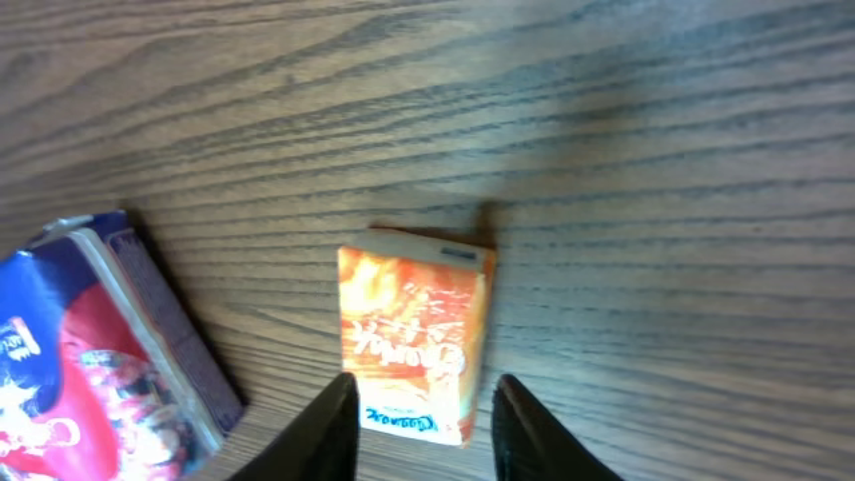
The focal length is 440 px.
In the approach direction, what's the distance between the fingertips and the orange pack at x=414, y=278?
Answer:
39 mm ahead.
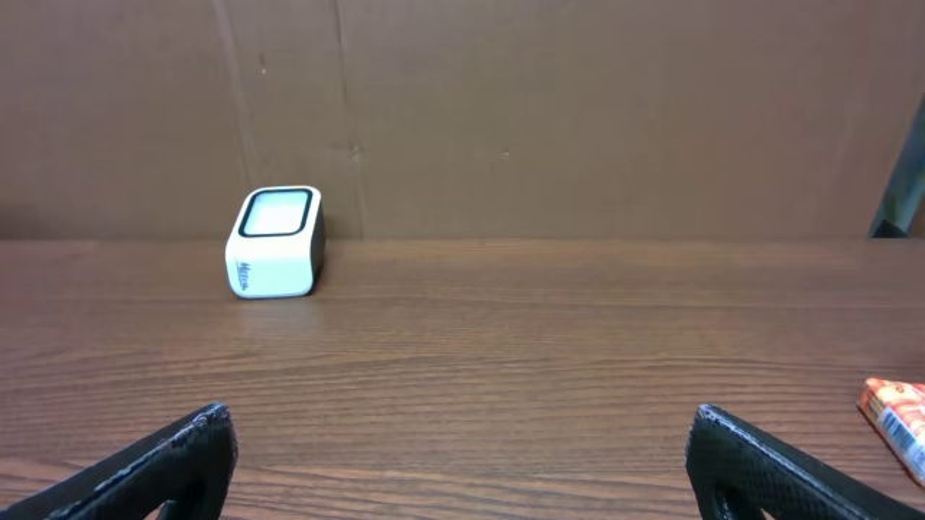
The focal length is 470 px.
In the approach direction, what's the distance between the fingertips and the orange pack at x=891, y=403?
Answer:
174 mm ahead.
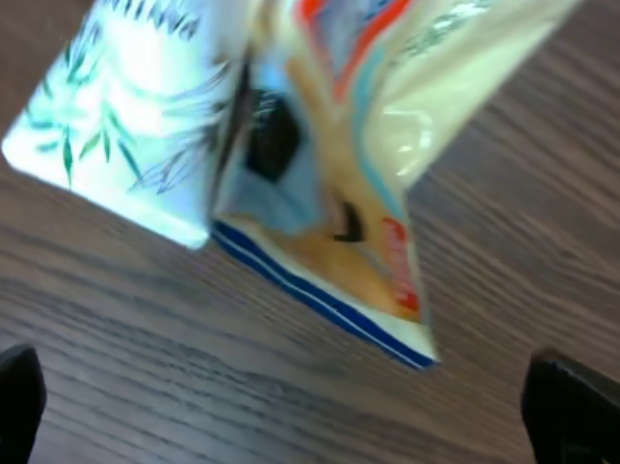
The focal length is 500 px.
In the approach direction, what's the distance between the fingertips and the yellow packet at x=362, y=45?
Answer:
121 mm ahead.
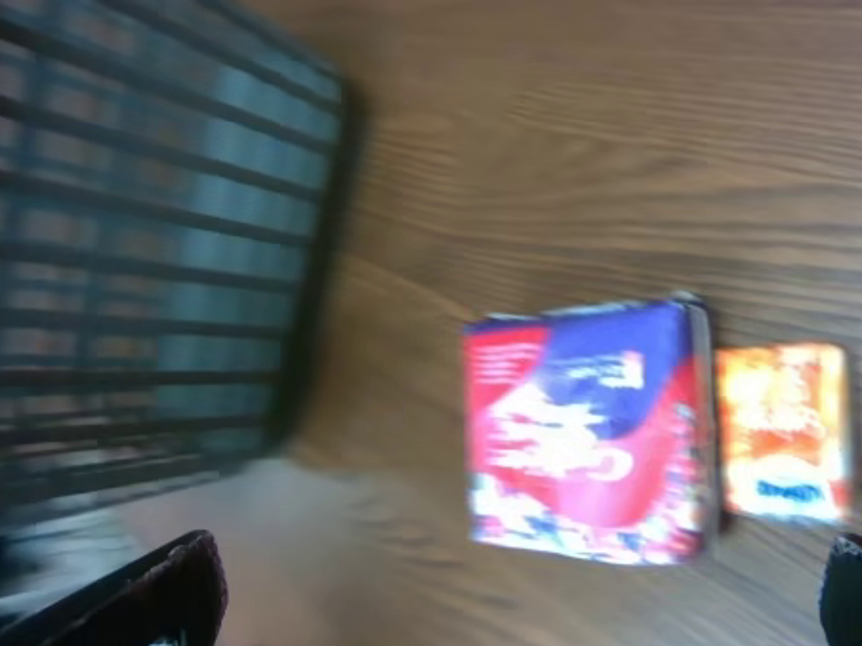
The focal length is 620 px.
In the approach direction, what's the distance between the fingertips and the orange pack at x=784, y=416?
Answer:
160 mm ahead.
